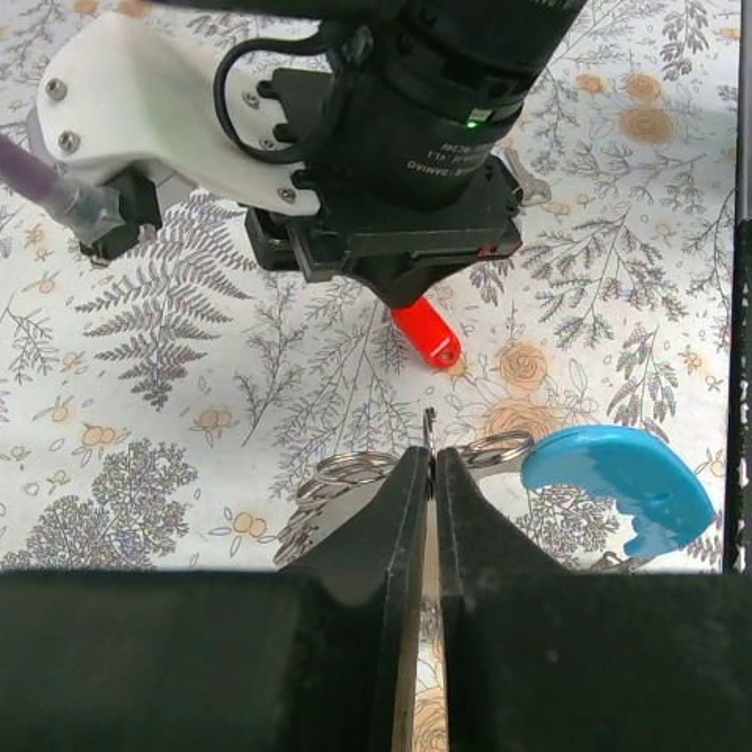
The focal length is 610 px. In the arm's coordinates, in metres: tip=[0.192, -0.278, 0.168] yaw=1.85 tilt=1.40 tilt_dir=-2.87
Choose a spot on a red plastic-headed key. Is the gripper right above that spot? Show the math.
Red plastic-headed key: pixel (420, 321)
Spot straight below the gripper: (429, 589)
Gap right in the image ≈ -0.005 m
Gap up in the image ≈ 0.126 m
Image right, in the arm's axes = (cos(yaw), sin(yaw)) = (cos(1.85), sin(1.85)) = (-0.276, 0.961)
Image up, in the arm's axes = (-sin(yaw), cos(yaw)) = (-0.961, -0.276)
Move = gap right × image right + gap up × image up = -0.005 × (-0.276, 0.961) + 0.126 × (-0.961, -0.276) = (-0.120, -0.040) m
New position = tip + move = (0.192, -0.278) + (-0.120, -0.040) = (0.072, -0.318) m
Length of the move = √((-0.120)² + (-0.040)²) = 0.126 m
Lined up (within 0.02 m)? 0.126 ≥ 0.02, so no
